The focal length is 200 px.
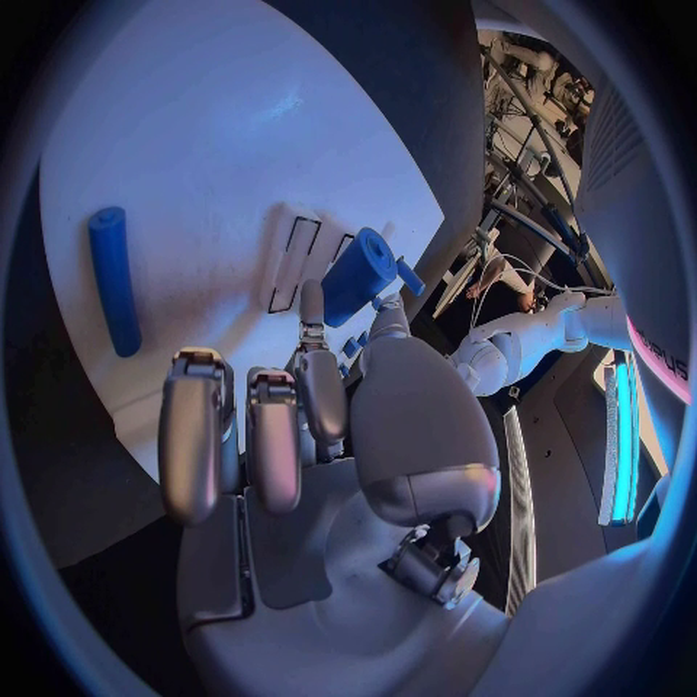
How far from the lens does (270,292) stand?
11.3 centimetres

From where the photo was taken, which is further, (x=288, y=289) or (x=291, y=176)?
(x=288, y=289)

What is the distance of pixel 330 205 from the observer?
11.2 centimetres

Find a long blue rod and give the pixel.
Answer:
(115, 276)

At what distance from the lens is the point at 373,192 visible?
129 millimetres

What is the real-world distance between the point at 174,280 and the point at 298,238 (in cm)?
6.6

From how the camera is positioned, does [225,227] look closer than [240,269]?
Yes

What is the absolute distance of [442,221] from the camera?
267 millimetres

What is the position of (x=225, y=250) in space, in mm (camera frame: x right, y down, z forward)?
(-59, -39, 83)

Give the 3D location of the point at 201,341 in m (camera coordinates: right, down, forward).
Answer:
(-0.089, -0.003, 0.104)

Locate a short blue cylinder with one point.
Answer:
(359,276)

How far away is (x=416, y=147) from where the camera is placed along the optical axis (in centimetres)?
12.4

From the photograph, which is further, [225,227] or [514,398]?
[514,398]

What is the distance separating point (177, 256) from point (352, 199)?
10.9 centimetres

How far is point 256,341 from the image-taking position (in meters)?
0.15

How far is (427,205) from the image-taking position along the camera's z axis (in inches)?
7.88

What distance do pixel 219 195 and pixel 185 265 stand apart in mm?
31

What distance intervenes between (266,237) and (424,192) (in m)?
0.18

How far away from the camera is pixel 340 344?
0.28 metres
